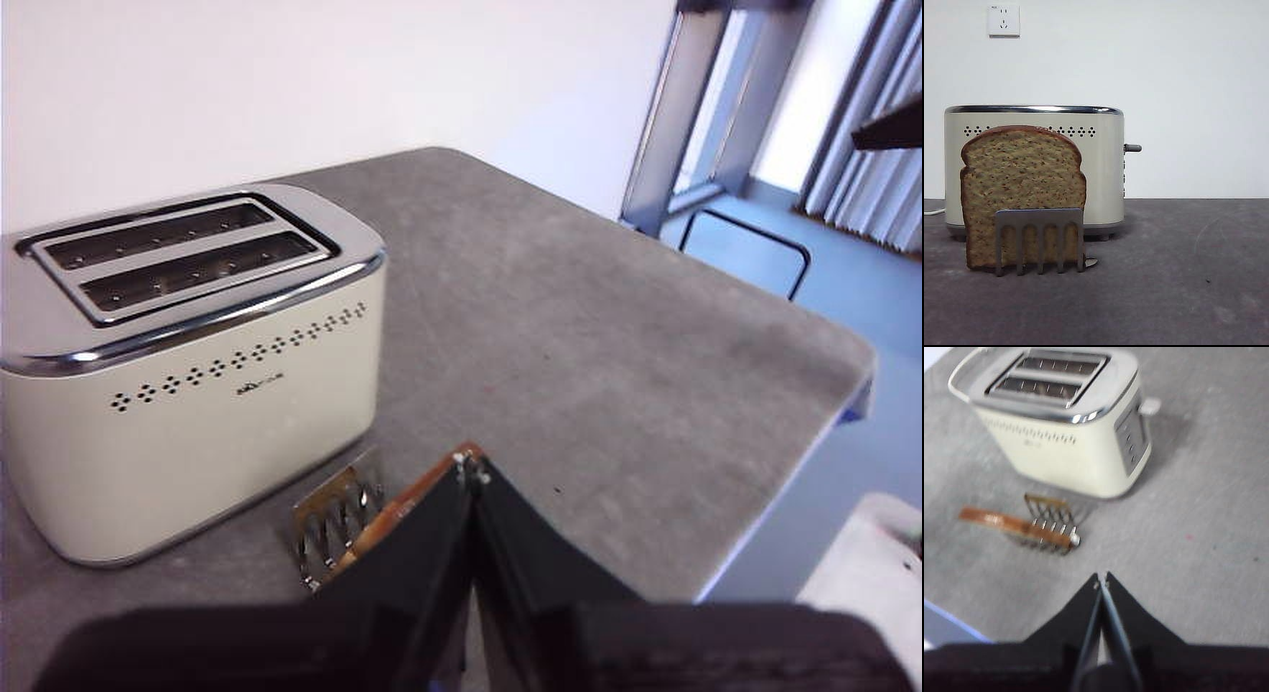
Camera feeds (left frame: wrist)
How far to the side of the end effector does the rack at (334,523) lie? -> 4.0 inches left
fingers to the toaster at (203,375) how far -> 11.3 inches
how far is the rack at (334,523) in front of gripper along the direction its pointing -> 11.4 inches
